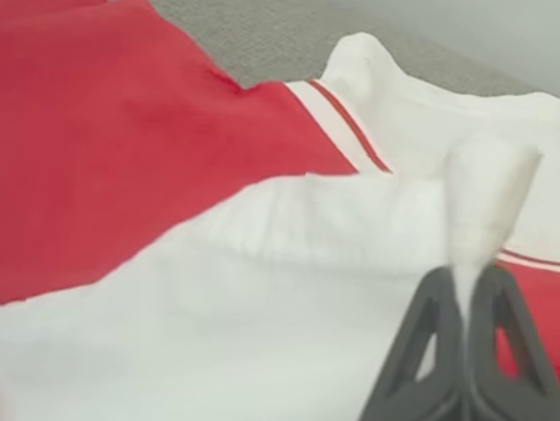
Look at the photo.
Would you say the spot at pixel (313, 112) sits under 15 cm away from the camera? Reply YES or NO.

NO

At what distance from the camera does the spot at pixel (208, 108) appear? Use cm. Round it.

28 cm

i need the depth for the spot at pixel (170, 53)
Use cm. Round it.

30 cm

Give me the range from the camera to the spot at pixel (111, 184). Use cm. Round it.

27 cm

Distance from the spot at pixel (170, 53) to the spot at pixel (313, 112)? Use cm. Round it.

6 cm

